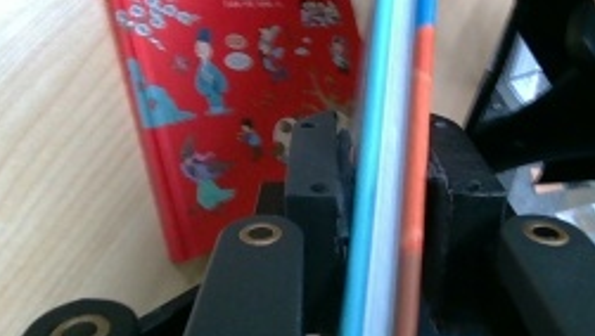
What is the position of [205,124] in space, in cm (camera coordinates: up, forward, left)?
(2.4, 28.4, 5.0)

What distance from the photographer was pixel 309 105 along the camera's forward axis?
1.088ft

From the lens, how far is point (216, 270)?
6.9 cm

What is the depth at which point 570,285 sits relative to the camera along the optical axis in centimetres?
6.3

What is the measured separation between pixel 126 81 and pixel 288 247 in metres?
0.221

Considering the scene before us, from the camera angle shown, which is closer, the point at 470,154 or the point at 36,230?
the point at 470,154

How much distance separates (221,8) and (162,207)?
0.396 feet

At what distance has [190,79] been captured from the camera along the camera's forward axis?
28.2 cm

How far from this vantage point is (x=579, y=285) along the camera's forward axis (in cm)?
6.2

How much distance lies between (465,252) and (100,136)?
22.0 centimetres

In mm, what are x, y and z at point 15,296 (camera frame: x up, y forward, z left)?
(-56, 230, 122)

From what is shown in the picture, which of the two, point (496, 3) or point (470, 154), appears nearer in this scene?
point (470, 154)

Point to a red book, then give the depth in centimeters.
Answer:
[224, 41], 29.9 centimeters

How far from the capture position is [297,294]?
2.52 inches

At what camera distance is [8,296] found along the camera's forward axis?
0.749 ft

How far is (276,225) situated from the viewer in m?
0.079

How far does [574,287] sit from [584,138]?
0.502 meters

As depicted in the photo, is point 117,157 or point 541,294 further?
point 117,157
